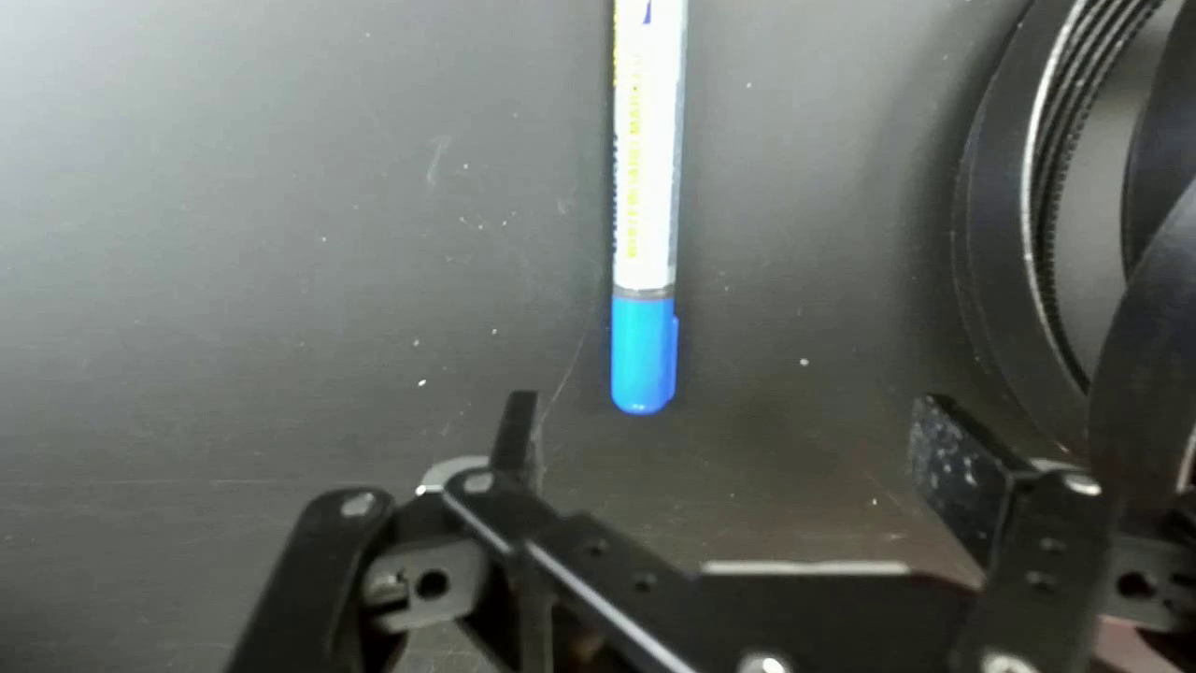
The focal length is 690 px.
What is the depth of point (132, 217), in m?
0.19
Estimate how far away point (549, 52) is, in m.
0.19
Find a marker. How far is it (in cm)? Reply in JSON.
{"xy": [658, 164], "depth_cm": 18.4}
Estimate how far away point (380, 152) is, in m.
0.19
